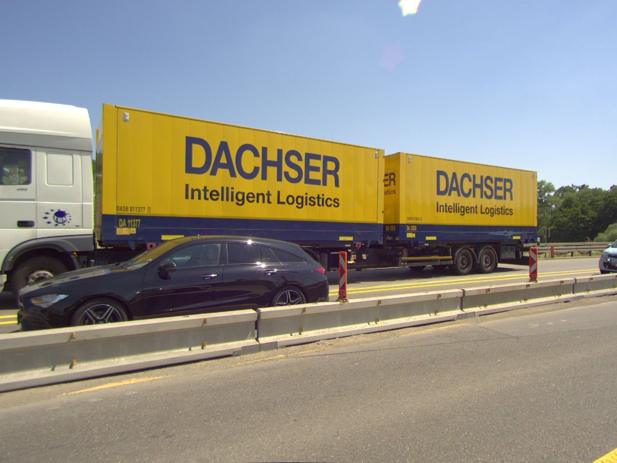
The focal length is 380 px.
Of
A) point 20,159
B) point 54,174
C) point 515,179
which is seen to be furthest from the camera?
point 515,179

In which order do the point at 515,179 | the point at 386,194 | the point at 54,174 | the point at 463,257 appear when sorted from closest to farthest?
the point at 54,174, the point at 386,194, the point at 463,257, the point at 515,179

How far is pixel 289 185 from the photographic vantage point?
32.9ft

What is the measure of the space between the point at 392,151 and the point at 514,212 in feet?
22.9

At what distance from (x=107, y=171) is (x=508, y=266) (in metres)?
15.8

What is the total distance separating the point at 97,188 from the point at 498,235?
14629mm

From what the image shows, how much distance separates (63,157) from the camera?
729 centimetres

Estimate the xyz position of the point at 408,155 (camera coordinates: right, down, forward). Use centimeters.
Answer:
(324, -238, 1250)

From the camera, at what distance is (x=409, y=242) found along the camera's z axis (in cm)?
1375

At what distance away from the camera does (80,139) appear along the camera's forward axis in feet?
24.4

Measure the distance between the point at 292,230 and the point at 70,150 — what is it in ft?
17.6

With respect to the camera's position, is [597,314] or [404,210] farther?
[404,210]

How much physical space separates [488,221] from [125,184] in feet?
41.0

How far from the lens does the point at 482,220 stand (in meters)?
14.4

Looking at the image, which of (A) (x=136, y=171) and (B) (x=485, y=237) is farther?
(B) (x=485, y=237)

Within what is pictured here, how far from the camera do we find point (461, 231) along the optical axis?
45.6ft

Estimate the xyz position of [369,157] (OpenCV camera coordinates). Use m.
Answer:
(1.84, -2.14, 11.54)

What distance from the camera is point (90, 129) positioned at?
752 centimetres

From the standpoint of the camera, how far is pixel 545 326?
6332 millimetres

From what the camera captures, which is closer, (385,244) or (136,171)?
(136,171)

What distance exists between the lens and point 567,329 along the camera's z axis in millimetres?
6195

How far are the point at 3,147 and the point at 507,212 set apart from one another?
16.0 m

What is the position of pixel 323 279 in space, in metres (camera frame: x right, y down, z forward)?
(0.22, 0.67, 5.44)
